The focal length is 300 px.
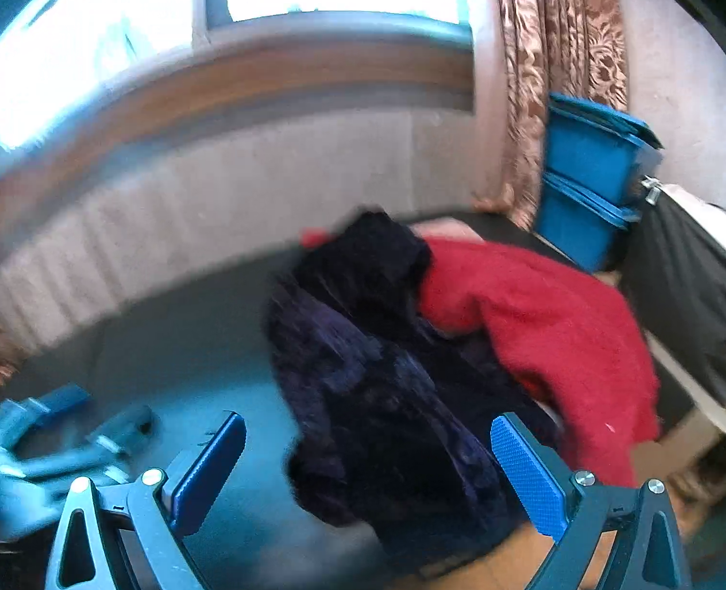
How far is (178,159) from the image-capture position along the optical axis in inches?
17.68

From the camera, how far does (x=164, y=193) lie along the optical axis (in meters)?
0.467

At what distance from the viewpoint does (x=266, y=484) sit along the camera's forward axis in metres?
0.205

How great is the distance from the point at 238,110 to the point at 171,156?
153 mm

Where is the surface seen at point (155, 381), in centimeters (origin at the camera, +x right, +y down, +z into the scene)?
(-27.4, 10.6, 30.9)

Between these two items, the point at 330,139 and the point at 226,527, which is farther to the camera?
the point at 330,139

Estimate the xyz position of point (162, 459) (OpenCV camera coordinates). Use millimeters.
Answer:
(-208, 161, 220)

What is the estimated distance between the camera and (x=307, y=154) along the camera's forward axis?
552 millimetres

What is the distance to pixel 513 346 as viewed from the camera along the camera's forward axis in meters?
0.233

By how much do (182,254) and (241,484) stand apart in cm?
50.5

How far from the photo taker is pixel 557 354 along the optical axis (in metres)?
0.204

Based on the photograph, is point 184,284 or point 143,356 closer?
point 143,356

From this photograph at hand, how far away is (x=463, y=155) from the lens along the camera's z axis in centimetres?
67.8

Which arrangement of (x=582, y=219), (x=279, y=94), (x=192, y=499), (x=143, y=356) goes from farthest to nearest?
(x=582, y=219)
(x=279, y=94)
(x=143, y=356)
(x=192, y=499)

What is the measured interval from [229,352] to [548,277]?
371mm

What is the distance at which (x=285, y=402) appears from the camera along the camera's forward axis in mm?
258

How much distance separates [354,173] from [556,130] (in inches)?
19.30

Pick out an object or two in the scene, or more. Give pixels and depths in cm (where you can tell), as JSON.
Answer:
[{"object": "dark velvet garment", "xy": [382, 388]}, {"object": "grey mat", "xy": [184, 335], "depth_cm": 37.9}]
